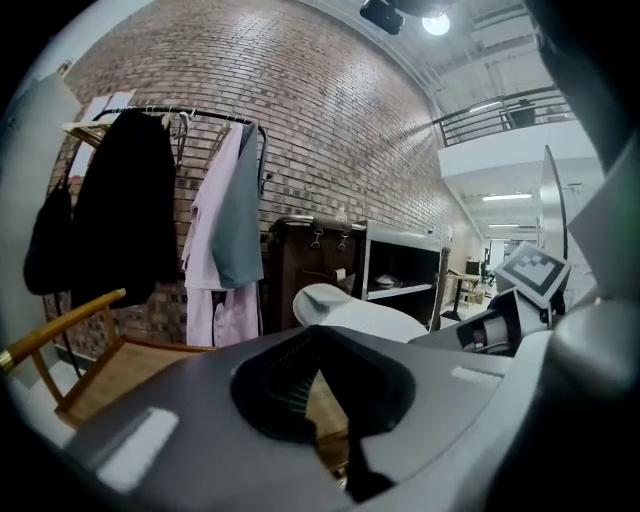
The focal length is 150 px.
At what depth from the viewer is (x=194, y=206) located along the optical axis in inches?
21.52

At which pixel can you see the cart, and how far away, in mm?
[400,269], 1173 mm

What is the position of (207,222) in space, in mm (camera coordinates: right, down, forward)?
(-273, -76, 312)

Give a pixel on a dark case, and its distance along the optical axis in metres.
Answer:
(310, 261), 0.510 metres

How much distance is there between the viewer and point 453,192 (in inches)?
101.42

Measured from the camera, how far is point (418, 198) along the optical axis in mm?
1683

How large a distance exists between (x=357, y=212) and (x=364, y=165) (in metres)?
0.450

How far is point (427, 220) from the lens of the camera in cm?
183.5

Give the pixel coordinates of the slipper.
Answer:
(359, 312)

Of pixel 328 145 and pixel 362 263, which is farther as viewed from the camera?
pixel 328 145

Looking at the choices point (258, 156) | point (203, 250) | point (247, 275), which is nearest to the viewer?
point (203, 250)

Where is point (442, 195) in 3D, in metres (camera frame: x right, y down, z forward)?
(2.232, -1.068, 2.216)

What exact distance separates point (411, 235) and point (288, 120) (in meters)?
1.065

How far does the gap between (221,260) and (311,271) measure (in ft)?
0.931

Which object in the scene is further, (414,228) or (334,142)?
(414,228)

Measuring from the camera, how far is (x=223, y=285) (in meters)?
0.337

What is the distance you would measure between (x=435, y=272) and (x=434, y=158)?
251.8 cm

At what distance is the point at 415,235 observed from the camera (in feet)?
2.357

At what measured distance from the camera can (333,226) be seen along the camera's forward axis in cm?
50.0

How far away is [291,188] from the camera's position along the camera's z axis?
0.873 m
